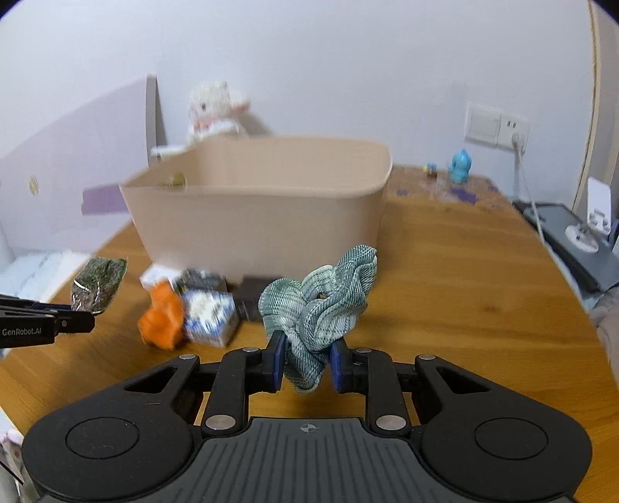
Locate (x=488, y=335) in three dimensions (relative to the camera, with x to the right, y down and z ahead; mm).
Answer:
(171, 61, 234)

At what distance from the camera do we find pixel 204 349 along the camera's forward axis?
0.24 metres

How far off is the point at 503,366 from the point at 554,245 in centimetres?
42.9

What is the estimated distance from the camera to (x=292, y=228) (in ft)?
0.76

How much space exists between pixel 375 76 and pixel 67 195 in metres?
1.06

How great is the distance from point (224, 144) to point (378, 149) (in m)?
0.23

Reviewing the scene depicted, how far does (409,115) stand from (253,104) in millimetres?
366

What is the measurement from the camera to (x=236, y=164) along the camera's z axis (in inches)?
16.49

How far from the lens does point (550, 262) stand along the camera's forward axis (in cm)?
31.7

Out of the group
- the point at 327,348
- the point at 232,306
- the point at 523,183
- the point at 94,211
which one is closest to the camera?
the point at 327,348

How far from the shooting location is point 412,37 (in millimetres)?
441

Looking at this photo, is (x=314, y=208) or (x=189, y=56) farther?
(x=189, y=56)

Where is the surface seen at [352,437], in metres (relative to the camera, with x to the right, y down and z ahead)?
(0.009, 0.035, 0.053)

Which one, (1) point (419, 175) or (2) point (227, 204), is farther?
(1) point (419, 175)

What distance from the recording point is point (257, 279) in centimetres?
26.7

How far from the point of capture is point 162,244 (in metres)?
0.29

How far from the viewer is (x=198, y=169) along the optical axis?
415mm

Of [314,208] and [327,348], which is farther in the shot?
[314,208]

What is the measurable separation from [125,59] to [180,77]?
22.7 cm

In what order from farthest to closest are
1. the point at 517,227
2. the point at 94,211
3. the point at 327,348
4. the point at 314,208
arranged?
the point at 94,211 > the point at 517,227 > the point at 314,208 > the point at 327,348

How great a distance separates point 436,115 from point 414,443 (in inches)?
26.85

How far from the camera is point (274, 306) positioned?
0.14 meters

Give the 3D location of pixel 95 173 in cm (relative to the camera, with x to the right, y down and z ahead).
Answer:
(-67.5, -30.7, 68.6)
